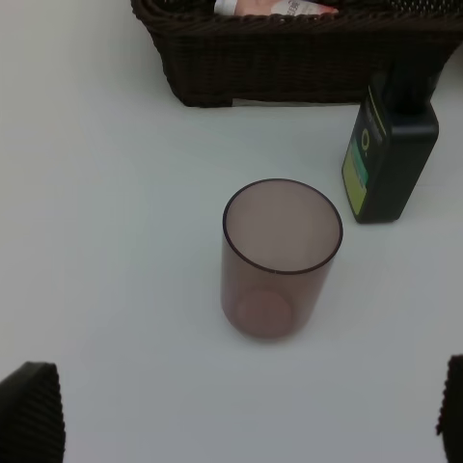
Between the dark green bottle at column 394, row 137 and the dark basket at column 321, row 58, the end effector is closest to the dark green bottle.
The side-to-side move that centers the gripper on the translucent mauve plastic cup at column 283, row 227 is 2.9 centimetres right.
To be level with the translucent mauve plastic cup at column 283, row 227, the gripper must still advance 25.3 centimetres.
